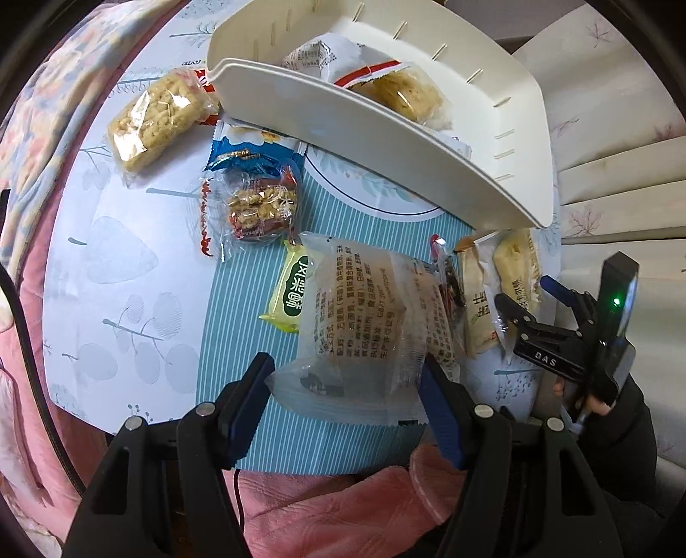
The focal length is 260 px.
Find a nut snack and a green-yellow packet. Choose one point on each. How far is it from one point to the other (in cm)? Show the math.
Nut snack: at (261, 206), depth ≈ 18.4 cm
Green-yellow packet: at (296, 287), depth ≈ 20.9 cm
Gap across the image ≈ 6.5 cm
Depth gap = 20.9 − 18.4 = 2.5 cm
Straight-line distance = √(gap across the image² + depth gap²) = √(6.5² + 2.5²) = 7.0 cm
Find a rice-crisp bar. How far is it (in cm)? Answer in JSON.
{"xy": [154, 120], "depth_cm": 14.6}
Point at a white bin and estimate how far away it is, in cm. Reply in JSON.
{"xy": [386, 128], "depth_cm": 16.4}
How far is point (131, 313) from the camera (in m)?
0.177
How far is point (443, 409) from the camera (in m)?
0.080
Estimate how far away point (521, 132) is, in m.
0.220
